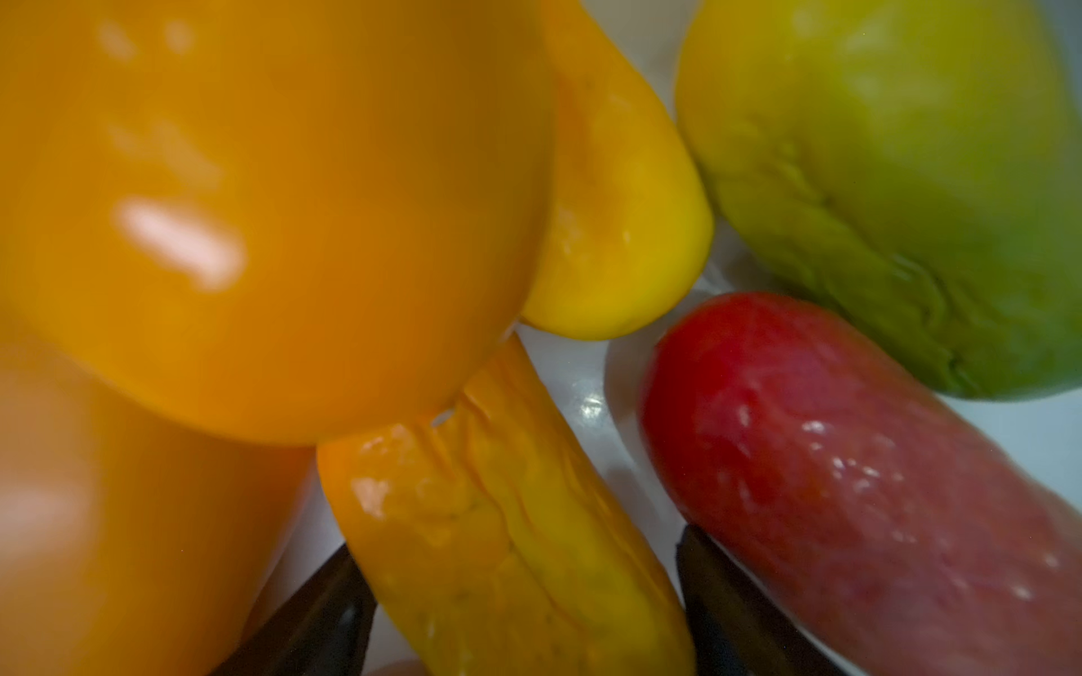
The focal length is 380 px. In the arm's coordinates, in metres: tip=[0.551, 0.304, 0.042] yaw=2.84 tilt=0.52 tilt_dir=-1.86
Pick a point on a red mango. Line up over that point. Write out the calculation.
Red mango: at (848, 498)
Spot straight below the gripper: (531, 546)
Error right in the picture ≈ 0.060 m
Error up in the picture ≈ 0.021 m
Picture right, in the arm's axes = (cos(yaw), sin(yaw)) = (cos(2.84), sin(2.84)) = (-0.955, 0.297)
Picture up, in the arm's axes = (-sin(yaw), cos(yaw)) = (-0.297, -0.955)
Move = error right × picture right + error up × picture up = 0.060 × (-0.955, 0.297) + 0.021 × (-0.297, -0.955) = (-0.064, -0.002) m
Goal = tip + move = (0.551, 0.304) + (-0.064, -0.002) = (0.487, 0.302) m
Length of the move = √((-0.064)² + (-0.002)²) = 0.064 m
Lined up before moving (within 0.02 m)? 0.064 ≥ 0.02, so no
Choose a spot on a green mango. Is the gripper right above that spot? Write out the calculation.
Green mango: at (907, 176)
Spot straight below the gripper: (531, 546)
Error right in the picture ≈ 0.058 m
Error up in the picture ≈ 0.070 m
Picture right, in the arm's axes = (cos(yaw), sin(yaw)) = (cos(2.84), sin(2.84)) = (-0.955, 0.297)
Picture up, in the arm's axes = (-sin(yaw), cos(yaw)) = (-0.297, -0.955)
Move = error right × picture right + error up × picture up = 0.058 × (-0.955, 0.297) + 0.070 × (-0.297, -0.955) = (-0.076, -0.050) m
Goal = tip + move = (0.551, 0.304) + (-0.076, -0.050) = (0.475, 0.254) m
Length of the move = √((-0.076)² + (-0.050)²) = 0.091 m
Lined up (within 0.02 m)? 0.091 ≥ 0.02, so no
